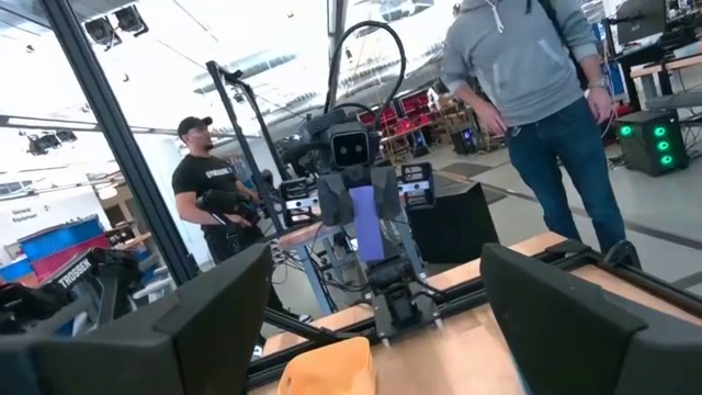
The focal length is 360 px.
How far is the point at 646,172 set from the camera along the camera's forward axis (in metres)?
3.067

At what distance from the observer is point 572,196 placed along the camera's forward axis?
316.0 centimetres

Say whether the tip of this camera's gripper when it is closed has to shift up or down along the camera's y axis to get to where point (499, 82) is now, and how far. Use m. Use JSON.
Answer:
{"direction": "up", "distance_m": 0.504}

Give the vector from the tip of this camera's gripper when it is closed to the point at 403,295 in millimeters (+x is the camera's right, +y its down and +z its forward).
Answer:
(92, 176, 577)

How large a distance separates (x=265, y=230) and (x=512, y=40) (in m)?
1.641

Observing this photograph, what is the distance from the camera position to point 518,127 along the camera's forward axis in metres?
1.604

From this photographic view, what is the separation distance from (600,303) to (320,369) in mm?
630

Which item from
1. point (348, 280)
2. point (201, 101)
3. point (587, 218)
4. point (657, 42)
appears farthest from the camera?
point (201, 101)

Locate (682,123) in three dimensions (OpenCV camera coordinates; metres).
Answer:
(2.916, -0.626, 3.069)

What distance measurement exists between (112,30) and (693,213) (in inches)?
193.78

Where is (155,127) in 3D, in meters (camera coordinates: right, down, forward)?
(-2.542, -0.877, 4.594)

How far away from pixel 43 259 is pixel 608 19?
5.989 m

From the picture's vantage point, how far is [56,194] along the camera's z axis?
4.293 m

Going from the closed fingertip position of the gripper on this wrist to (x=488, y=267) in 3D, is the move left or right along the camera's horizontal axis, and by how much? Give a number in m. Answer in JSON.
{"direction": "right", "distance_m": 0.030}

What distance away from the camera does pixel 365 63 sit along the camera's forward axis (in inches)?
194.04

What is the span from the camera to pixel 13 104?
3206 mm

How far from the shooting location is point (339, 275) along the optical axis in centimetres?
236.8

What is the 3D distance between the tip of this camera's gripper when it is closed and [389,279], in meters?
0.581

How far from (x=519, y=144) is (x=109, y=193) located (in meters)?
4.927

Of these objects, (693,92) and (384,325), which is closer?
(384,325)

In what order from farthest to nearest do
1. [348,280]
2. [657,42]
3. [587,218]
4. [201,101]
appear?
[201,101] → [657,42] → [587,218] → [348,280]

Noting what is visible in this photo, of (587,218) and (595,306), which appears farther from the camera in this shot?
(587,218)

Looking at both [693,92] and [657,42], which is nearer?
[693,92]

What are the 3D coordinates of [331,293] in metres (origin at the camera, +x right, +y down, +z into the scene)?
(-0.117, 0.633, 2.280)

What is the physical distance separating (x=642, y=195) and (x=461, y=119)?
332.9cm

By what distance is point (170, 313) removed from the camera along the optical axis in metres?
0.061

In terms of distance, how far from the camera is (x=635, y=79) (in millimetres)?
3589
